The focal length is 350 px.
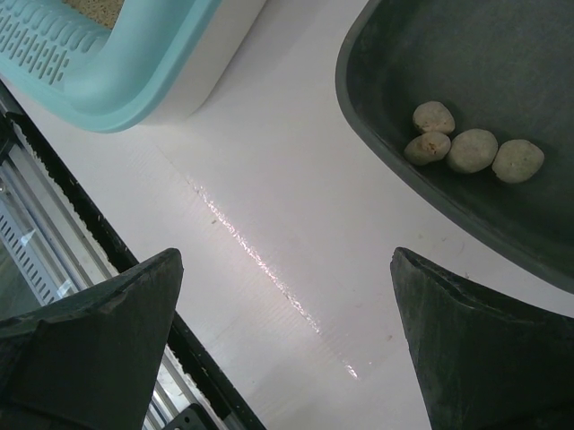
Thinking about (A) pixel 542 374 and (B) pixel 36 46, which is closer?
(A) pixel 542 374

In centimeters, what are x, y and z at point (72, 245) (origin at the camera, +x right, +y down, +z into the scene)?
(-26.9, 3.8, 42.9)

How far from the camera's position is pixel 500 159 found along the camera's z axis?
251 mm

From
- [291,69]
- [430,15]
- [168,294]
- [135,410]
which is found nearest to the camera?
[135,410]

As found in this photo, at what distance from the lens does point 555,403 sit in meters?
0.062

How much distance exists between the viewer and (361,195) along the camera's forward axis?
0.305 metres

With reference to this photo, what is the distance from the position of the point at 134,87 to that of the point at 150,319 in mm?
214

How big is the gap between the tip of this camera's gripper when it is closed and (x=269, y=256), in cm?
18.9

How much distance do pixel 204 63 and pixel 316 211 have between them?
0.525 ft

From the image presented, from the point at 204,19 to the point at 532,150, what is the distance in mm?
253

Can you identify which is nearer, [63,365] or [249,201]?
[63,365]

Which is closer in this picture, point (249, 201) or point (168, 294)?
point (168, 294)

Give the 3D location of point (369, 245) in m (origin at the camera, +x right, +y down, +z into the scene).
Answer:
(0.069, 0.026, 0.303)

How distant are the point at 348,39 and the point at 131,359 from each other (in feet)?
0.783

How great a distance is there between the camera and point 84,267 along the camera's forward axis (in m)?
0.421

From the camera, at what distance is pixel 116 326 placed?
0.092m

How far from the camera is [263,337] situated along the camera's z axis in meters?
0.339

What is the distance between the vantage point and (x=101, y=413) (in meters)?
0.085

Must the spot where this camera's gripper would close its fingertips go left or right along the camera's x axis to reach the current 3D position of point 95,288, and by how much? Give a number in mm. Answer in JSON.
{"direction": "left", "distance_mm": 53}

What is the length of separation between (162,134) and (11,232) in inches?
10.85

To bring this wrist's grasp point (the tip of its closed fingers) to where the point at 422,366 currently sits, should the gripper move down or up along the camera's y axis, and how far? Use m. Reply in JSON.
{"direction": "down", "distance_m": 0.033}

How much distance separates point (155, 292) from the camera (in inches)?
4.68

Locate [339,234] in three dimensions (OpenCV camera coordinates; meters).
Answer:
(0.044, 0.017, 0.312)

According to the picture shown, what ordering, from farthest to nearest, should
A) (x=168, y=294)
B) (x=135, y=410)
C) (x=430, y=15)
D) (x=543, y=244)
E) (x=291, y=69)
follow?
(x=291, y=69), (x=430, y=15), (x=543, y=244), (x=168, y=294), (x=135, y=410)

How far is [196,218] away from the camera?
0.364m

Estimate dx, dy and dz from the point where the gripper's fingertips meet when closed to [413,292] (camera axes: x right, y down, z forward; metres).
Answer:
(0.045, 0.011, -0.026)

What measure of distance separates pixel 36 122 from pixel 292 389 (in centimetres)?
45.5
